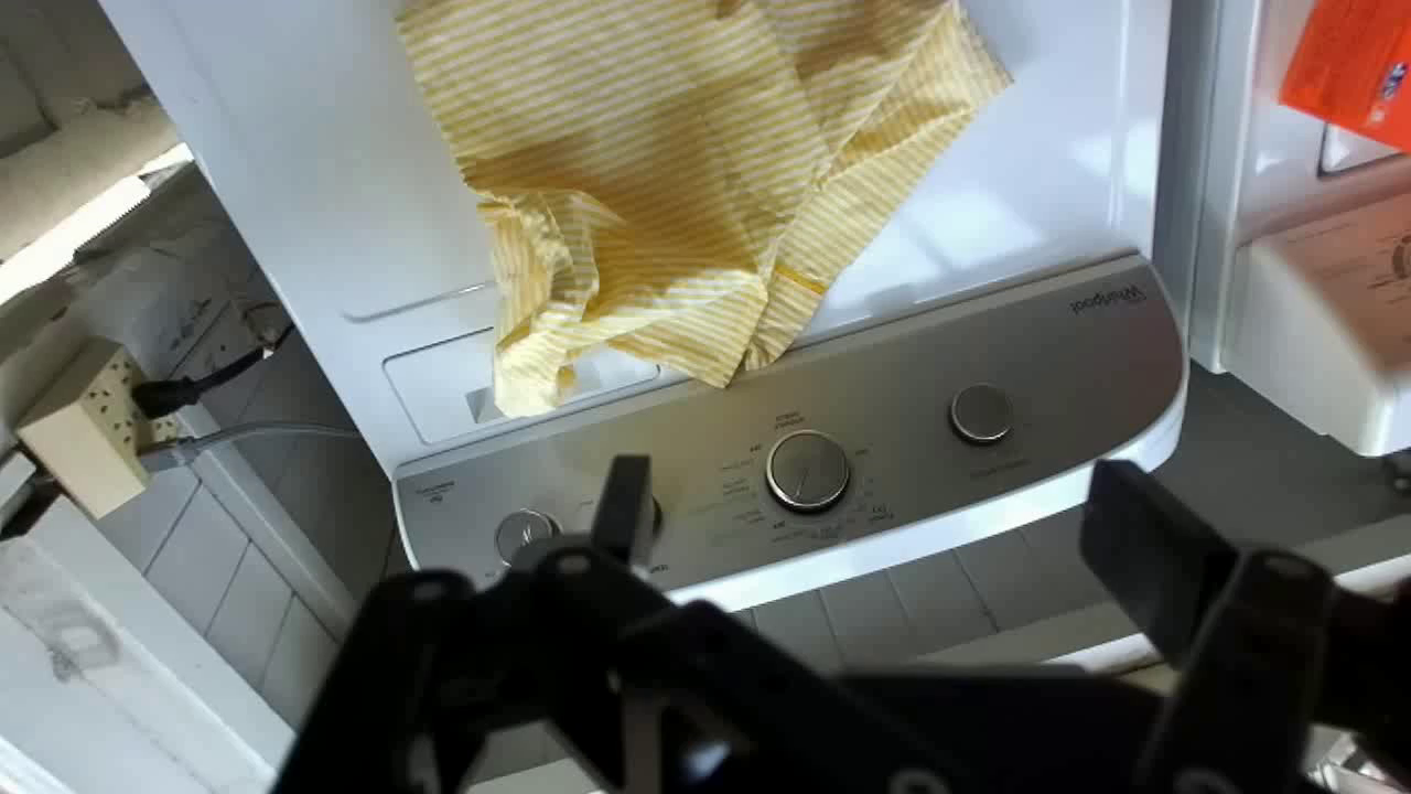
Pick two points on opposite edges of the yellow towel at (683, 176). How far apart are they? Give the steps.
Real size ≈ 36.7 cm
Edge pixels: (481, 207), (952, 136)
Size in pixels = √((952 - 481)² + (207 - 136)²) = 476 px
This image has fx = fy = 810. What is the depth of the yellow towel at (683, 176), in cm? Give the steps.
Distance from the camera = focal length × real size / size in pixels = 810 × 36.7 / 476 = 62.5 cm
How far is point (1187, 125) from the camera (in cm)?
68.7
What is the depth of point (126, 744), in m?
0.606
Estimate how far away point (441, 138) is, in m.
0.591
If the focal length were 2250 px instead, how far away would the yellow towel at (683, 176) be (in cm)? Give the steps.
Distance from the camera = focal length × real size / size in pixels = 2250 × 36.7 / 476 = 173.5 cm
